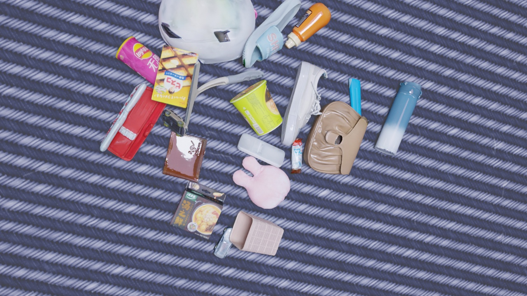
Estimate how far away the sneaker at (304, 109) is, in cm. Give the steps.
Opposite edges: (312, 64), (288, 145)
Physical span across the line of sight ≈ 23.5 cm
Span in pixels = √((312 − 288)² + (145 − 64)²) = 84 px
Focal length ≈ 380 px
Depth = focal length × physical span ÷ span in pixels = 380 × 23.5 ÷ 84 = 106.3 cm
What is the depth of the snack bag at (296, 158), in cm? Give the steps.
Opposite edges: (297, 138), (296, 173)
Physical span across the line of sight ≈ 9.9 cm
Span in pixels = √((297 − 296)² + (173 − 138)²) = 35 px
Depth = focal length × physical span ÷ span in pixels = 380 × 9.9 ÷ 35 = 107.5 cm
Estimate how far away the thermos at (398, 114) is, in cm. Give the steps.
Opposite edges: (413, 82), (384, 152)
Physical span across the line of sight ≈ 22.2 cm
Span in pixels = √((413 − 384)² + (152 − 82)²) = 76 px
Depth = focal length × physical span ÷ span in pixels = 380 × 22.2 ÷ 76 = 111.0 cm
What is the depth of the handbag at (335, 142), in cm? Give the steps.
Opposite edges: (348, 104), (321, 172)
Physical span across the line of sight ≈ 20.4 cm
Span in pixels = √((348 − 321)² + (172 − 104)²) = 73 px
Depth = focal length × physical span ÷ span in pixels = 380 × 20.4 ÷ 73 = 106.2 cm
